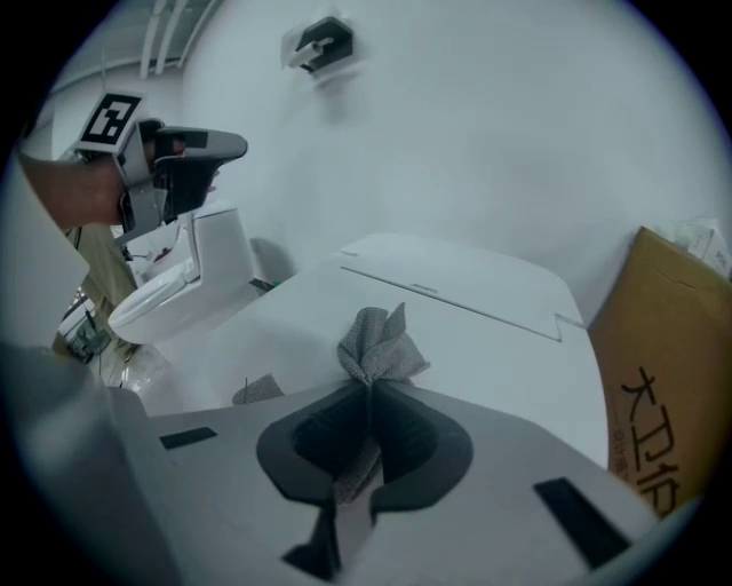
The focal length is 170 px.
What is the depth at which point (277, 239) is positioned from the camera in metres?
0.841

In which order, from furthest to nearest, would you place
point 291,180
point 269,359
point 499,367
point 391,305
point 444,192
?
point 291,180 → point 444,192 → point 391,305 → point 269,359 → point 499,367

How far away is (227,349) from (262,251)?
3.448 ft

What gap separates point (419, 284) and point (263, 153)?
91.2 centimetres

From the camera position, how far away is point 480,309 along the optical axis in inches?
6.95

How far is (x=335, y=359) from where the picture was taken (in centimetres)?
14.4

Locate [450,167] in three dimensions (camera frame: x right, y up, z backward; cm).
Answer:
(19.1, 29.5, -32.8)

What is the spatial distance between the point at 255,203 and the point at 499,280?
1.106m

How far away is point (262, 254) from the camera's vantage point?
1.019 metres

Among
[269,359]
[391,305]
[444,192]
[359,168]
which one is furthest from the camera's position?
[359,168]

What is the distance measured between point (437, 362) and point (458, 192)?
0.399 metres

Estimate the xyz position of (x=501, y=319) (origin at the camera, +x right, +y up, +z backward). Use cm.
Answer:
(14.6, -2.7, -16.1)

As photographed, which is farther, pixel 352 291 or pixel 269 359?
pixel 352 291

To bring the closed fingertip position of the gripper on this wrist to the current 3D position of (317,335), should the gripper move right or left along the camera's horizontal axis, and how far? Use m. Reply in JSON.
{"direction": "left", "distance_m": 0.043}

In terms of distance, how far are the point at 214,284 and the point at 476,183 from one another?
931 mm

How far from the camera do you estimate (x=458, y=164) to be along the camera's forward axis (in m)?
0.314

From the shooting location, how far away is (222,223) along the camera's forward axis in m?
0.520

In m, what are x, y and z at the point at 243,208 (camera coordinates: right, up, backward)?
(-0.790, 0.544, -0.893)

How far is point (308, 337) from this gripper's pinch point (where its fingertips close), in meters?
0.081

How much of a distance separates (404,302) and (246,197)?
3.710 ft

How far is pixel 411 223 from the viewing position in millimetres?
456

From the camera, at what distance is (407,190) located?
41.2 cm

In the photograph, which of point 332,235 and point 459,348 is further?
point 332,235

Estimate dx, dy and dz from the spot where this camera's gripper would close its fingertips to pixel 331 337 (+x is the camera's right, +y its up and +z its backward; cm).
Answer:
(-2.9, 1.2, -5.9)

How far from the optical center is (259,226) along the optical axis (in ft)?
2.884

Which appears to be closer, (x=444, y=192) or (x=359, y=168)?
(x=444, y=192)
